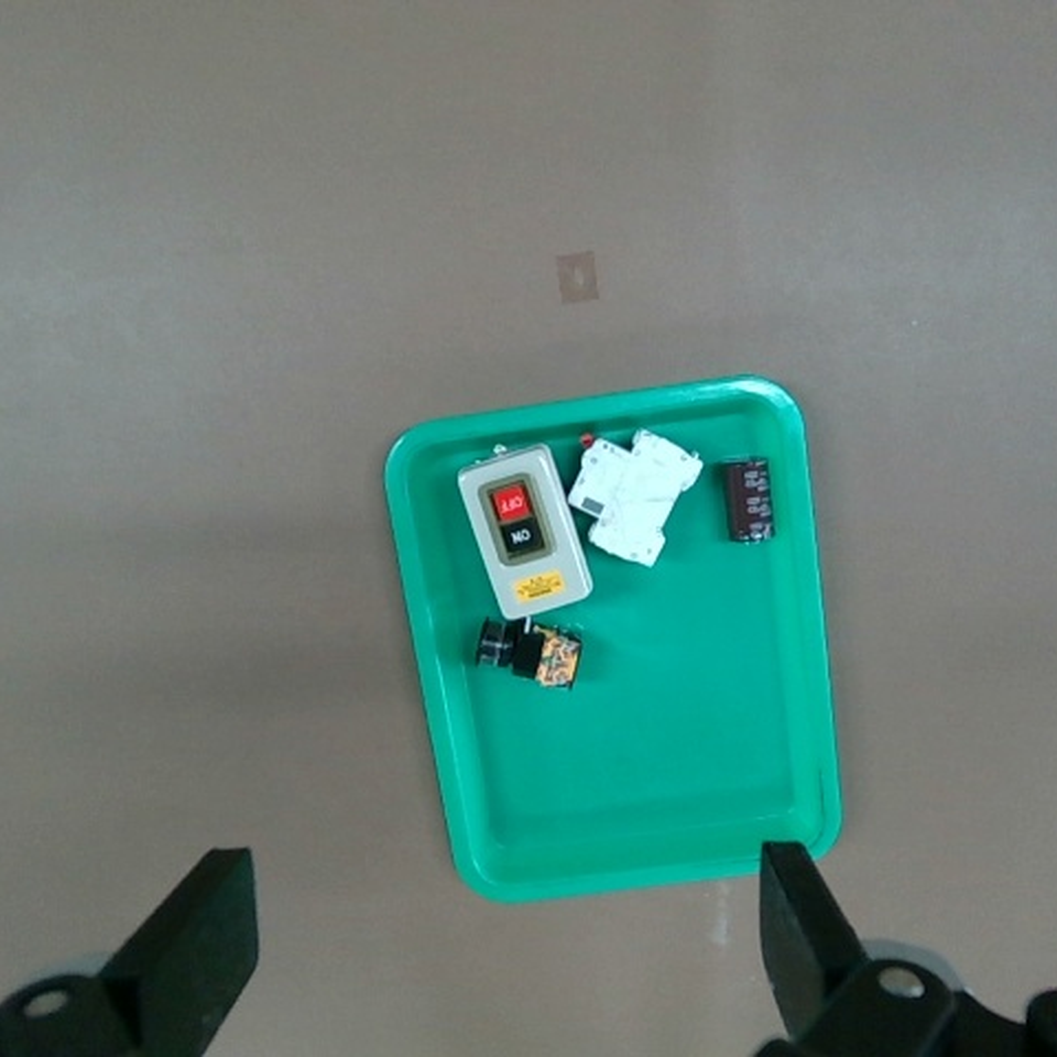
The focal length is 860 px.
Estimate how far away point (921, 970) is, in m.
0.105
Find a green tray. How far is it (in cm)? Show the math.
Location: (683, 754)
Edges: (586, 400), (655, 882)
Size in pixels = √((655 - 586)² + (882 - 400)²) = 487 px
Physical size ≈ 32.5 cm
Distance from the camera = focal length × physical size / size in pixels = 860 × 32.5 / 487 = 57.4 cm
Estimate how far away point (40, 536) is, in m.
0.573
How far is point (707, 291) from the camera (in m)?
0.537
